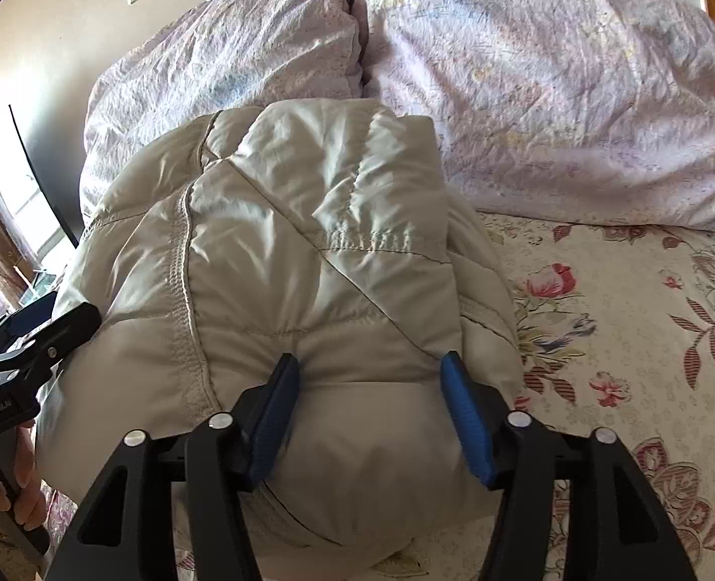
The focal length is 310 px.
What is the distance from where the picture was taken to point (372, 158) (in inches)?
4.96

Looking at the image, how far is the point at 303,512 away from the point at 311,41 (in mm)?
368

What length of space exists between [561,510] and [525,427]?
9.6 cm

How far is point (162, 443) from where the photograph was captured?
0.068 metres

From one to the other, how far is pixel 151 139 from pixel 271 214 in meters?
0.394

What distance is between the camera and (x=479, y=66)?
8.16 inches

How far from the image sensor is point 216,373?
10.7 cm

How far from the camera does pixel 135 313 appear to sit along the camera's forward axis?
119 mm

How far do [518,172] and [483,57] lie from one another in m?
0.113

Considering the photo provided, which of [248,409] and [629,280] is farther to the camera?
[629,280]

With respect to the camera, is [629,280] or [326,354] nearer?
[326,354]

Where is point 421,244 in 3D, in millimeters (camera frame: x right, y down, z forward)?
(24, -17, 116)

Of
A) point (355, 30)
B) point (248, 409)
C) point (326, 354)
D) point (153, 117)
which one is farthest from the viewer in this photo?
point (153, 117)

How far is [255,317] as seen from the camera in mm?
119

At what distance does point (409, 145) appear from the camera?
13.1 cm

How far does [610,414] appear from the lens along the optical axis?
4.78 inches

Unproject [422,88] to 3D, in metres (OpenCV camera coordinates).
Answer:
(0.059, -0.188, 0.241)

